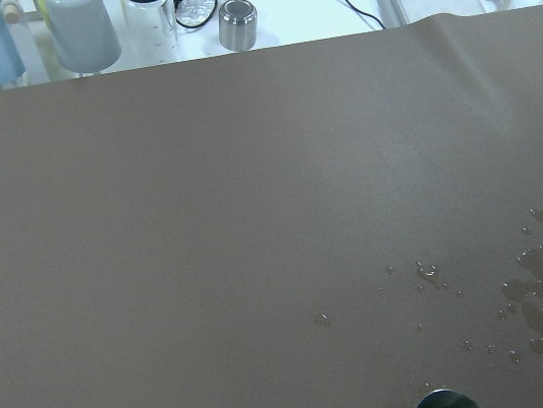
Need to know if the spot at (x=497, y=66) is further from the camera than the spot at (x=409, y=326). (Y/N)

Y.

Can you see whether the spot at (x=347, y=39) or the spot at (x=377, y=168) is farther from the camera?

The spot at (x=347, y=39).

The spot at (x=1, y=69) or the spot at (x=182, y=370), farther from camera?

The spot at (x=1, y=69).

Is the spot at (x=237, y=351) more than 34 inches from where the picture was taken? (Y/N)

N.

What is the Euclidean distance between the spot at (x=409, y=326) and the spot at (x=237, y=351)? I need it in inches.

5.8 inches.

